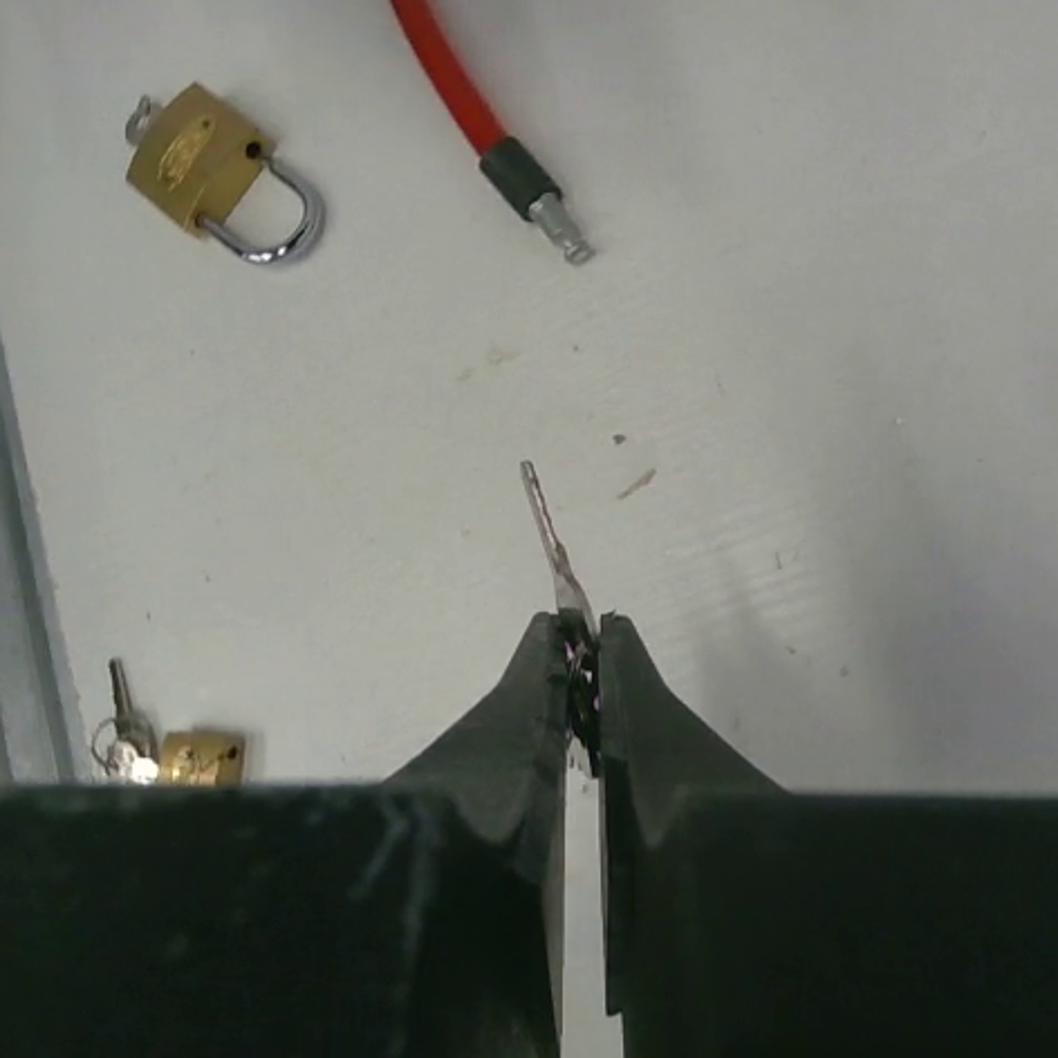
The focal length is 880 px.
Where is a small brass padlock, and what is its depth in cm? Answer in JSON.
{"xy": [200, 153], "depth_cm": 32.5}
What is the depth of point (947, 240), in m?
0.266
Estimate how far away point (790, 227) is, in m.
0.280
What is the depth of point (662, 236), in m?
0.291
